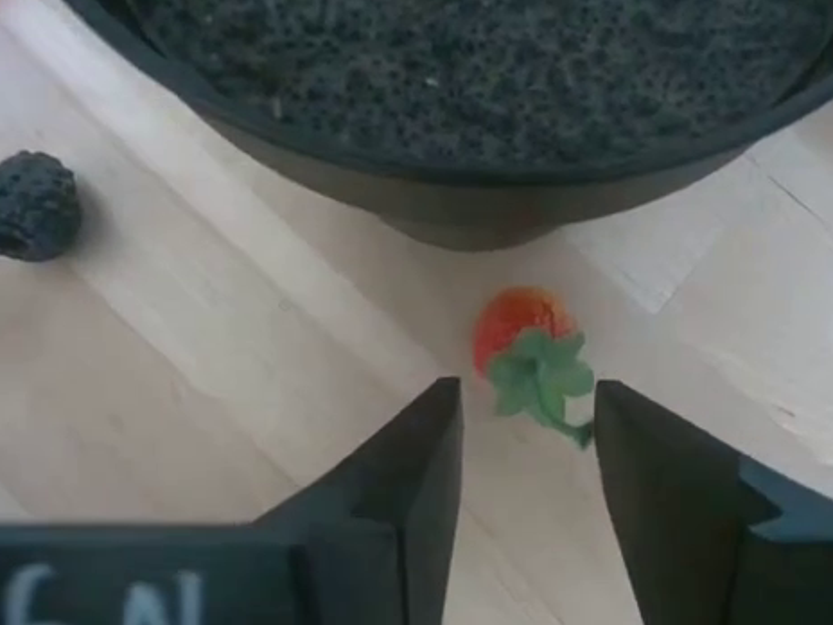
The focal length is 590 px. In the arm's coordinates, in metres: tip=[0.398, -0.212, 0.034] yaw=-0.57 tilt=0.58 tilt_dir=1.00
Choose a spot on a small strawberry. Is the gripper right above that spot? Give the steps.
Small strawberry: at (528, 338)
Spot straight below the gripper: (520, 430)
Error right in the picture ≈ 0.000 m
Error up in the picture ≈ 0.019 m
Picture right, in the arm's axes = (cos(yaw), sin(yaw)) = (cos(-0.57), sin(-0.57)) = (0.842, -0.540)
Picture up, in the arm's axes = (-sin(yaw), cos(yaw)) = (0.540, 0.842)
Move = error right · picture right + error up · picture up = 0.000 · (0.842, -0.540) + 0.019 · (0.540, 0.842) = (0.010, 0.016) m
Goal = tip + move = (0.398, -0.212) + (0.010, 0.016) = (0.408, -0.196) m
Distance to move = √(0.010² + 0.016²) = 0.019 m
Lined up (within 0.02 m)? 0.019 < 0.02, so yes
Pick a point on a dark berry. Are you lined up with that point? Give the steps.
Dark berry: at (18, 205)
Spot straight below the gripper: (520, 430)
Error right in the picture ≈ -0.120 m
Error up in the picture ≈ 0.050 m
Picture right, in the arm's axes = (cos(yaw), sin(yaw)) = (cos(-0.57), sin(-0.57)) = (0.842, -0.540)
Picture up, in the arm's axes = (-sin(yaw), cos(yaw)) = (0.540, 0.842)
Move = error right · picture right + error up · picture up = -0.120 · (0.842, -0.540) + 0.050 · (0.540, 0.842) = (-0.074, 0.107) m
Goal = tip + move = (0.398, -0.212) + (-0.074, 0.107) = (0.324, -0.105) m
Distance to move = √((-0.074)² + 0.107²) = 0.130 m
Lined up (within 0.02 m)? 0.130 ≥ 0.02, so no
